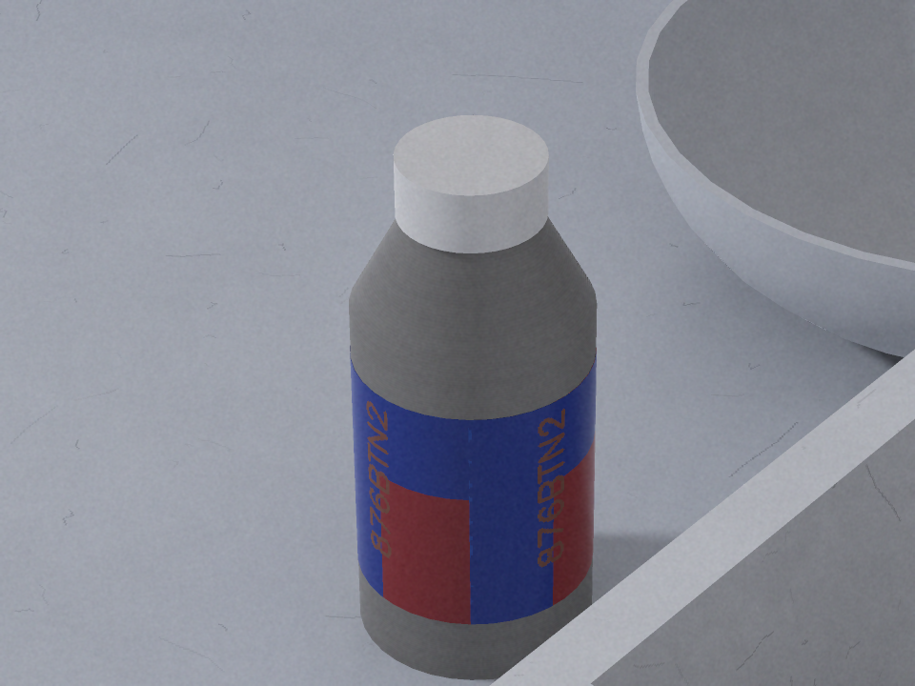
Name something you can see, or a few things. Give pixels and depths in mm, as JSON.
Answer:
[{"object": "bottle", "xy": [473, 407], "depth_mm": 605}]

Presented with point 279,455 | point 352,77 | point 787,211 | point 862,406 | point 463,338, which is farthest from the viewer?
point 352,77

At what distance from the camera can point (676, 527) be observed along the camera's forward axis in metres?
0.69

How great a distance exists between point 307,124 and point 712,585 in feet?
1.22

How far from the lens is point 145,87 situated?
2.781 feet

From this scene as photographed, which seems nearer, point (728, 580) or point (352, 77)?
point (728, 580)

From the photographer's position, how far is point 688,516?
689 mm

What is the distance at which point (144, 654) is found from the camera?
0.65 meters

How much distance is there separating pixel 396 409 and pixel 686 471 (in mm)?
112

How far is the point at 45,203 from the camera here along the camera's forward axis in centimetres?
79.9

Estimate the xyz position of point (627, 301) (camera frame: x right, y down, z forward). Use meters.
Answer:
(0.041, -0.010, 0.759)

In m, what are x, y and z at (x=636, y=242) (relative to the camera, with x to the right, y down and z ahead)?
(0.045, -0.025, 0.781)

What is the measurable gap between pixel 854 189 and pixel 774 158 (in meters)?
0.02

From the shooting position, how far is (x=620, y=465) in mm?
704

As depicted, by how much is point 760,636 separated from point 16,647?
21.0 centimetres

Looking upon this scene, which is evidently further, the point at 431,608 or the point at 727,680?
the point at 431,608

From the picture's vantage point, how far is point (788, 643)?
50.9 centimetres

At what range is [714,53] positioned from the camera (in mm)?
787
